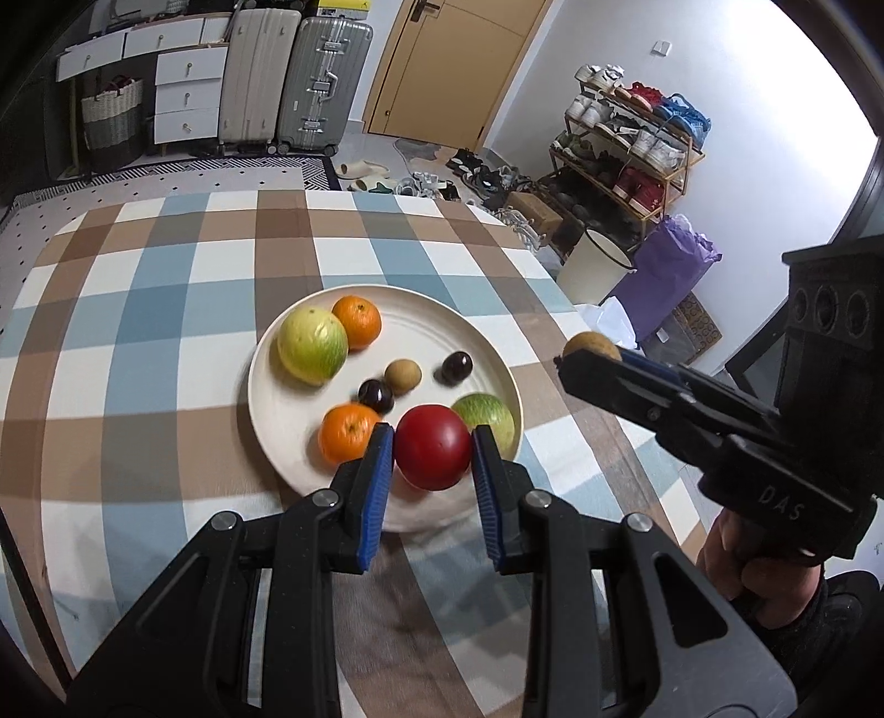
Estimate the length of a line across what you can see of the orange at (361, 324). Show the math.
True size ≈ 4.9 cm
Opposite edges: (348, 295), (370, 344)
Apparent size = √((370 - 348)² + (344 - 295)²) = 54 px
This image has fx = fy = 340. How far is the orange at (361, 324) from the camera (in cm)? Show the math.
Distance = focal length × true size / apparent size = 340 × 4.9 / 54 = 30.9 cm
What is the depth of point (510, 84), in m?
2.171
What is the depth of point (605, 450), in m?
0.349
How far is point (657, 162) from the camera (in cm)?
119.7
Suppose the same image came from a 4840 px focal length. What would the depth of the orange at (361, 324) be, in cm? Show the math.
Distance = focal length × true size / apparent size = 4840 × 4.9 / 54 = 439.2 cm
